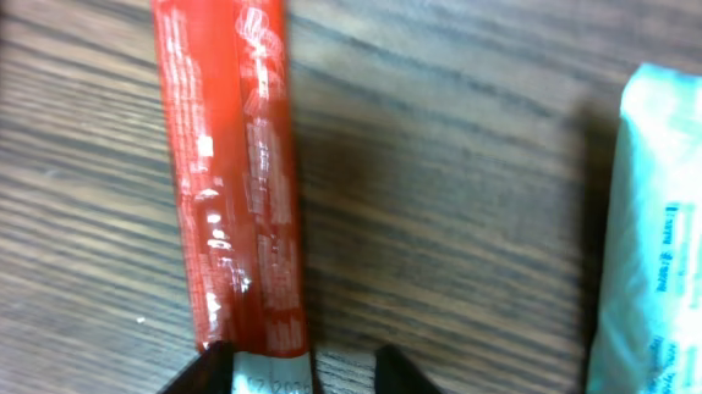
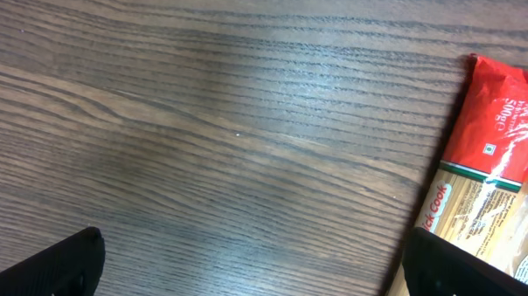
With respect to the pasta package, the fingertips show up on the left side of the frame.
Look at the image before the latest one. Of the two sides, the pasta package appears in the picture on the left.
